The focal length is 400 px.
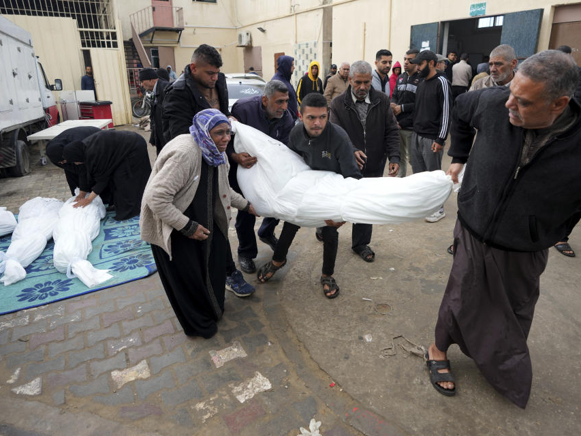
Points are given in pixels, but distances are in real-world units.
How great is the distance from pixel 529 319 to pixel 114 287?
10.8ft

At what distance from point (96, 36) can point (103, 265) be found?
1347 centimetres

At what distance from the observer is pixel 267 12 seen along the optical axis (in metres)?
18.6

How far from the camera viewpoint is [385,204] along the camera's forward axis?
8.18 ft

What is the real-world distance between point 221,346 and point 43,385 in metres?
1.14

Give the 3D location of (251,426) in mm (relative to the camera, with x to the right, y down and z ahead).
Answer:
(-216, 1157, 2226)

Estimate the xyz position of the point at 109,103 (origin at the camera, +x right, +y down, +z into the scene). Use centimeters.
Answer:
(-576, -362, 1266)

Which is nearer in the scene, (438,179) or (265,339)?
(438,179)

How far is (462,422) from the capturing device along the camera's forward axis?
220 centimetres

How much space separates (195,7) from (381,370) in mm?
21938

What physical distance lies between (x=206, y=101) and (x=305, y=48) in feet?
47.8

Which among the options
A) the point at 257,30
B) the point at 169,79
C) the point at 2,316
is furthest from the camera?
the point at 257,30

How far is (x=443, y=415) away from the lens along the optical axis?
89.1 inches

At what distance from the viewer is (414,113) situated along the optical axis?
496cm

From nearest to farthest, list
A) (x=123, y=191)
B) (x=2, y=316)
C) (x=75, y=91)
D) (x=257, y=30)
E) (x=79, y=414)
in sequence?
(x=79, y=414)
(x=2, y=316)
(x=123, y=191)
(x=75, y=91)
(x=257, y=30)

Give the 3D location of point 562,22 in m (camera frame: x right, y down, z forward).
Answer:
(5.57, -3.99, 8.28)

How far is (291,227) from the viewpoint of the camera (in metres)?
3.45

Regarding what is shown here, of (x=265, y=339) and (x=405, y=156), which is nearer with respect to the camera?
(x=265, y=339)

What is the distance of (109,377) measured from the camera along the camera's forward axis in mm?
2591

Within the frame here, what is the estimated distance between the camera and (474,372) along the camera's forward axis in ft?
8.39

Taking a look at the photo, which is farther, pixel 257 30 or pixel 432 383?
pixel 257 30

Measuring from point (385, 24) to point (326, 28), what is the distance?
3.79 meters

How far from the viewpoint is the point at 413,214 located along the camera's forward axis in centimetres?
245
